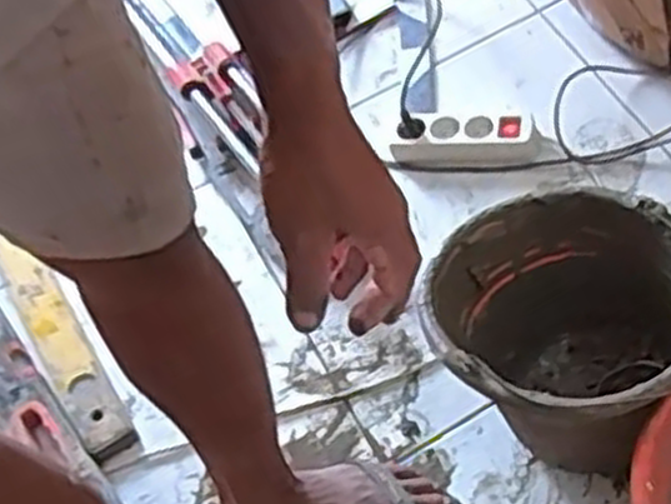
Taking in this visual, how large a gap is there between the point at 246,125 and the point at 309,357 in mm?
333

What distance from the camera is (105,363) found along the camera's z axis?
1.213 m

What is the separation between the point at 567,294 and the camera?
3.426ft

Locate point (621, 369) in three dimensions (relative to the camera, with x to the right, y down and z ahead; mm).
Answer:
(313, 129, 998)

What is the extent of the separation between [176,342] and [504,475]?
1.266 ft

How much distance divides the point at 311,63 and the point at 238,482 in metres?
0.521

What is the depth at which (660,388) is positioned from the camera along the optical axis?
2.470 feet

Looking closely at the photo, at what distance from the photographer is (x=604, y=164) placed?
117.7 cm

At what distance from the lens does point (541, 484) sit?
0.966 m

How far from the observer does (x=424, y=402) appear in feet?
3.530

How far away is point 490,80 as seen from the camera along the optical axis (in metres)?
1.317

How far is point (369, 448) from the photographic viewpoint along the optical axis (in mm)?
1077

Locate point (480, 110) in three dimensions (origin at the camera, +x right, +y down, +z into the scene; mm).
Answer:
(197, -188, 1281)

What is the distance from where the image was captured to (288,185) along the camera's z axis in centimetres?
54.6

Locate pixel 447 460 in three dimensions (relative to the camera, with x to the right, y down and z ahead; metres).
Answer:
(0.121, 0.229, 1.022)

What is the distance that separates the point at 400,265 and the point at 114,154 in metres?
0.183
